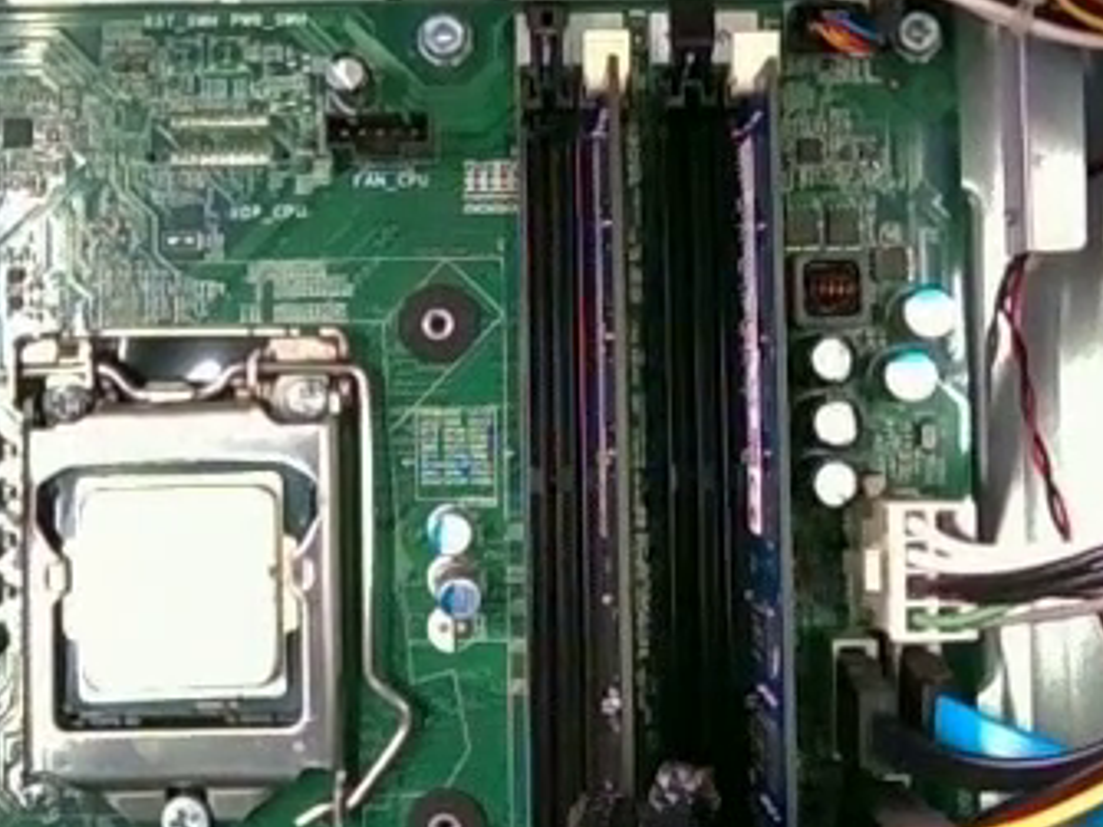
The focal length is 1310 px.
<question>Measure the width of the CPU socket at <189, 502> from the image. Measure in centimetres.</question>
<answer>About 4.7 cm, judging by the image.</answer>
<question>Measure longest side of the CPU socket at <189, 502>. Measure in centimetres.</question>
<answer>Roughly 6.6 cm at its longest.</answer>
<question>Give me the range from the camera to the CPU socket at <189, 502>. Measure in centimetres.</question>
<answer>I'd say 18.9 cm.</answer>
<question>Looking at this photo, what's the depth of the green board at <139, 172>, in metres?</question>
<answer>Estimated at 0.197 m.</answer>
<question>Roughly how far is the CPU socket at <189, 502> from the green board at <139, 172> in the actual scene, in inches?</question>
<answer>They're about 2.0 in apart.</answer>
